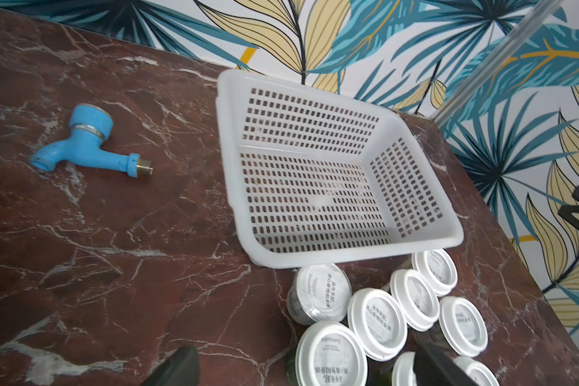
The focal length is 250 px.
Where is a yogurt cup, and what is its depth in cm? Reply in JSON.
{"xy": [327, 357], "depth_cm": 24.2}
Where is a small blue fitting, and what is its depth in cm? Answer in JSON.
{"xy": [80, 150], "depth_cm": 28.1}
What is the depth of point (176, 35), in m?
0.464
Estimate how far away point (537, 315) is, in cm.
55.1
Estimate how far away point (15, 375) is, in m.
0.198
